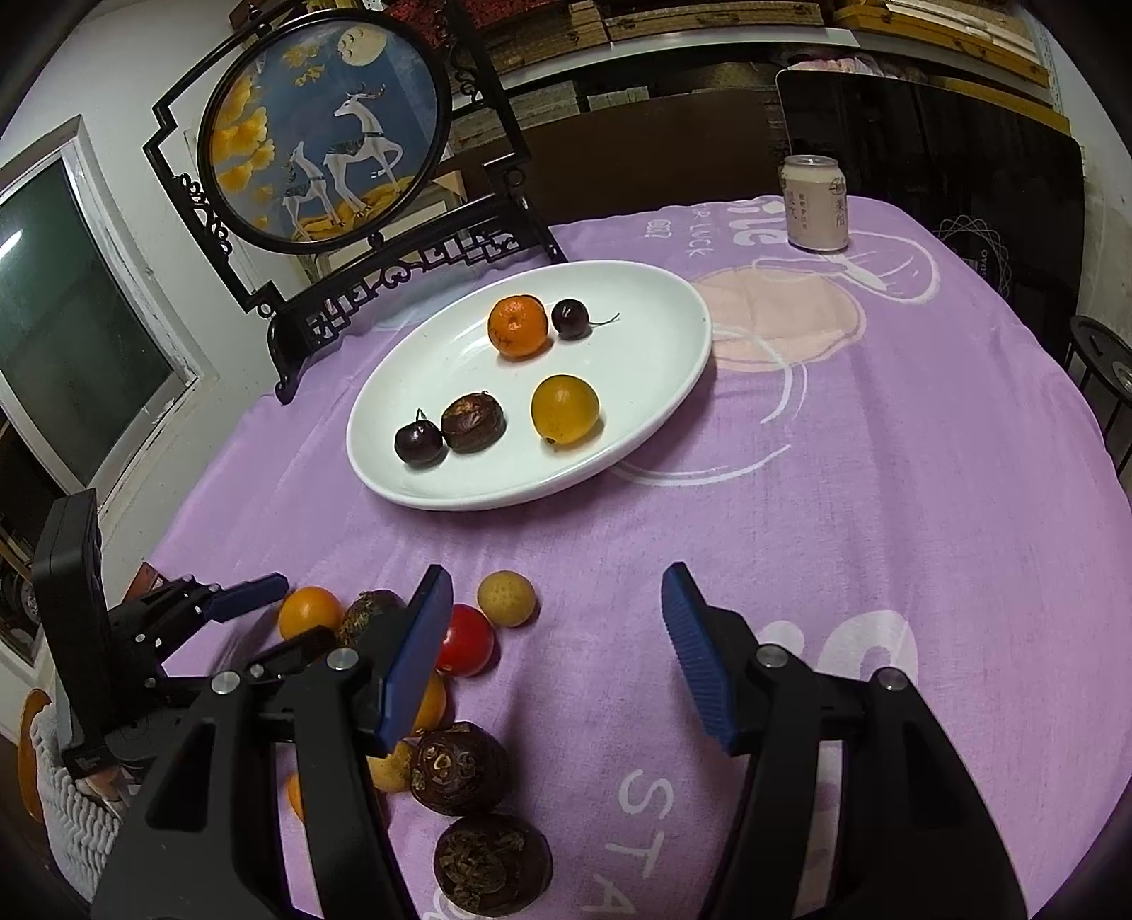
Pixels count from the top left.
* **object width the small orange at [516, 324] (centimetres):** 4.3
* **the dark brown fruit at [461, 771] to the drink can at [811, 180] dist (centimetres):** 46.9
